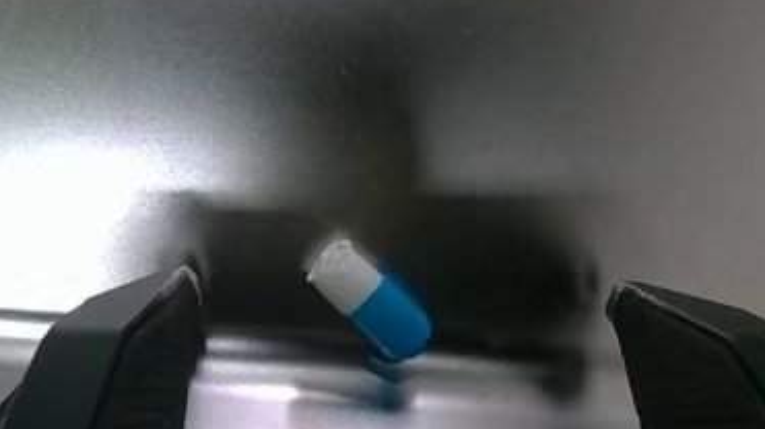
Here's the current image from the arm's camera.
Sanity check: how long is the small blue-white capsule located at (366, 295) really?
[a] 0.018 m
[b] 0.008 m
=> a
